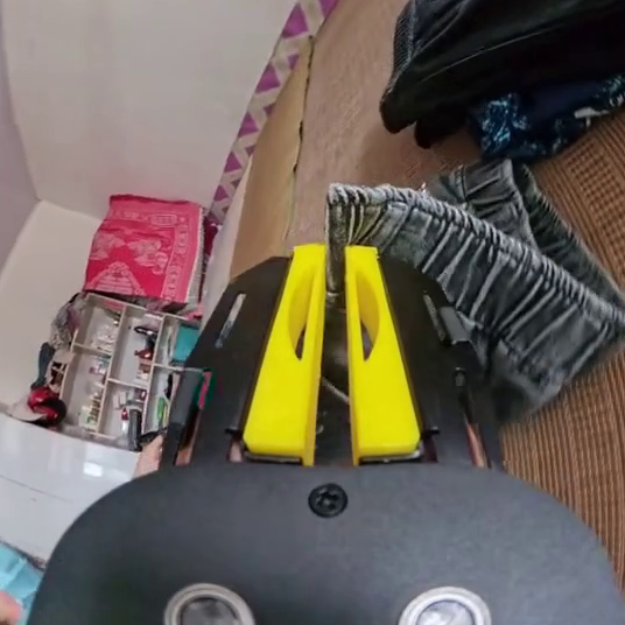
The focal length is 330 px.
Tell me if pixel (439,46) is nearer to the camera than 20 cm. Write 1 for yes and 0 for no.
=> 0
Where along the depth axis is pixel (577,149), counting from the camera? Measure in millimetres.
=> Approximately 231 mm.
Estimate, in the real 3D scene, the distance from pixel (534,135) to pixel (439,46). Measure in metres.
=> Approximately 0.157 m.
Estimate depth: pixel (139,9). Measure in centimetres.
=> Approximately 135.8 cm.
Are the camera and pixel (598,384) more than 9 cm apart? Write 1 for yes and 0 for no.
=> 1
